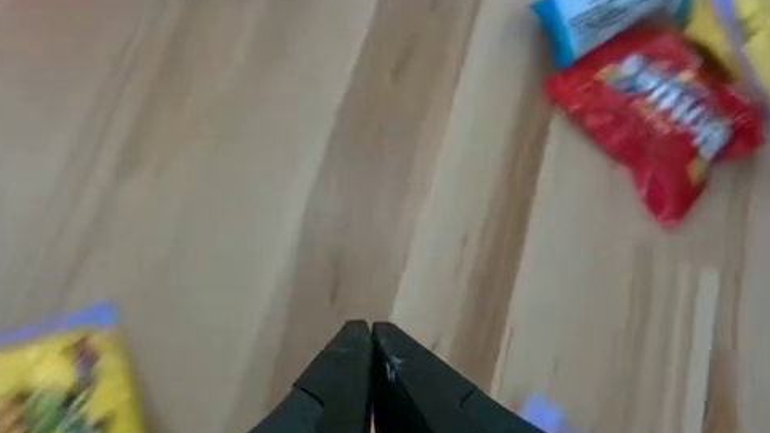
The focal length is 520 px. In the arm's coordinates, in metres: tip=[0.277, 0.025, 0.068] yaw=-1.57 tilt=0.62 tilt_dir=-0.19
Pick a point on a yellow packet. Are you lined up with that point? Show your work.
Yellow packet: at (44, 403)
Where the gripper would land if it went straight down: (326, 367)
Gap right in the image ~ -0.089 m
Gap up in the image ~ -0.012 m
Image right, in the arm's axes = (cos(yaw), sin(yaw)) = (cos(-1.57), sin(-1.57)) = (0.001, -1.000)
Image up, in the arm's axes = (-sin(yaw), cos(yaw)) = (1.000, 0.001)
Move = gap right * image right + gap up * image up = -0.089 * (0.001, -1.000) + (-0.012) * (1.000, 0.001) = (-0.012, 0.089) m
Target = tip + move = (0.277, 0.025) + (-0.012, 0.089) = (0.265, 0.114) m
Distance to move = sqrt((-0.012)**2 + 0.089**2) = 0.090 m
Lined up (within 0.02 m)? 0.090 >= 0.02, so no
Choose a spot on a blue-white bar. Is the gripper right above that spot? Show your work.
Blue-white bar: at (608, 4)
Where the gripper would land if it went straight down: (326, 367)
Gap right in the image ~ 0.119 m
Gap up in the image ~ 0.152 m
Image right, in the arm's axes = (cos(yaw), sin(yaw)) = (cos(-1.57), sin(-1.57)) = (0.001, -1.000)
Image up, in the arm's axes = (-sin(yaw), cos(yaw)) = (1.000, 0.001)
Move = gap right * image right + gap up * image up = 0.119 * (0.001, -1.000) + 0.152 * (1.000, 0.001) = (0.152, -0.119) m
Target = tip + move = (0.277, 0.025) + (0.152, -0.119) = (0.429, -0.094) m
Distance to move = sqrt(0.152**2 + (-0.119)**2) = 0.193 m
Lined up (within 0.02 m)? 0.193 >= 0.02, so no
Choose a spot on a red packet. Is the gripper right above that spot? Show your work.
Red packet: at (661, 106)
Where the gripper would land if it went straight down: (326, 367)
Gap right in the image ~ 0.141 m
Gap up in the image ~ 0.108 m
Image right, in the arm's axes = (cos(yaw), sin(yaw)) = (cos(-1.57), sin(-1.57)) = (0.001, -1.000)
Image up, in the arm's axes = (-sin(yaw), cos(yaw)) = (1.000, 0.001)
Move = gap right * image right + gap up * image up = 0.141 * (0.001, -1.000) + 0.108 * (1.000, 0.001) = (0.108, -0.141) m
Target = tip + move = (0.277, 0.025) + (0.108, -0.141) = (0.385, -0.116) m
Distance to move = sqrt(0.108**2 + (-0.141)**2) = 0.178 m
Lined up (within 0.02 m)? 0.178 >= 0.02, so no
